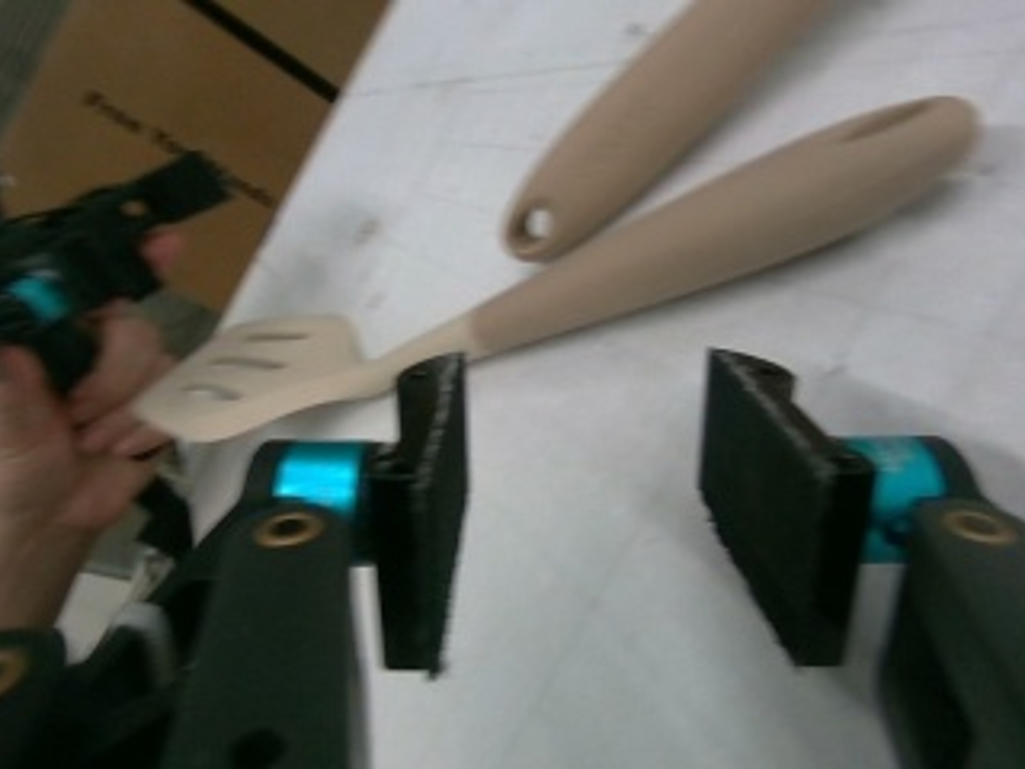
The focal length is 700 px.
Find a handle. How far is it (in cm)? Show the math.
Pixel: (655, 110)
Edge pixels: (619, 79), (687, 147)
Size in the image = sqrt((687 - 619)**2 + (147 - 79)**2) = 96 px
True size ~ 2.2 cm
Distance = focal length * true size / size in the image = 700 * 2.2 / 96 = 16.0 cm
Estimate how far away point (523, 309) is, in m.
0.166
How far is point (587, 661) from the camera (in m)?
0.131
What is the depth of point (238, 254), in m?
1.809
